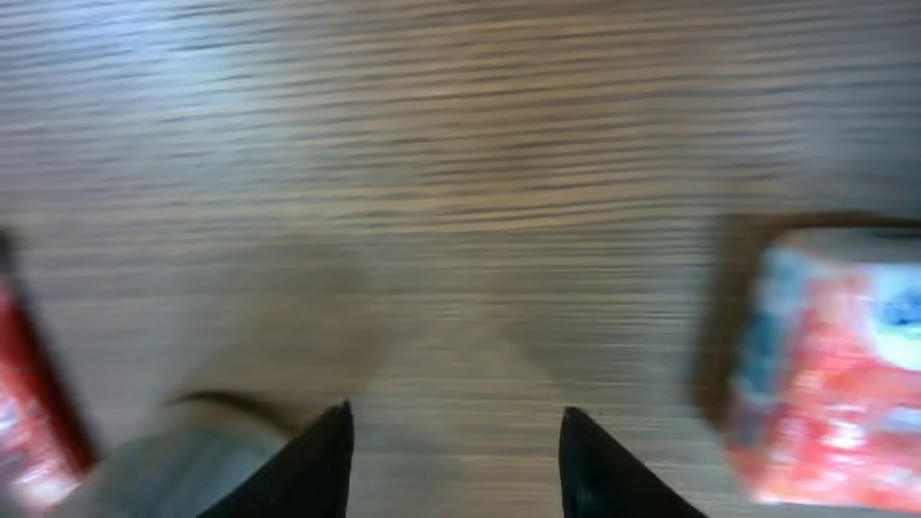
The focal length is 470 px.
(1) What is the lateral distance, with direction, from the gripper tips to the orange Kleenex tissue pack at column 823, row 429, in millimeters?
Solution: right by 91
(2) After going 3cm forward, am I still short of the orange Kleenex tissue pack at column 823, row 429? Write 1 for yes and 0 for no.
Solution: 0
